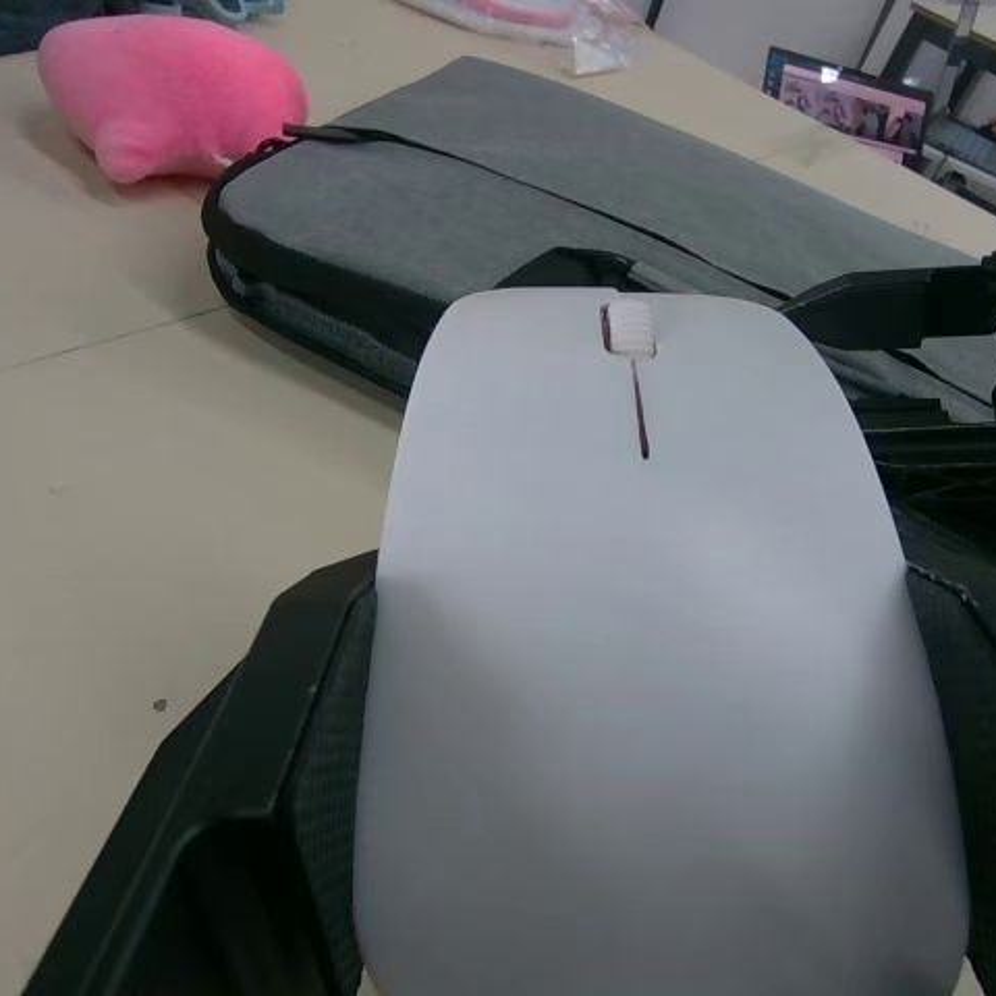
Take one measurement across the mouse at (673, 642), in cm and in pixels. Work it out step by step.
Actual span ≈ 5.0 cm
Opposite edges: (374, 642), (920, 642)
Span in the image = 920 − 374 = 546 px
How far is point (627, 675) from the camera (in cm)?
7.1
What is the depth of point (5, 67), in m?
0.34
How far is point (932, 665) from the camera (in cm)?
7.5
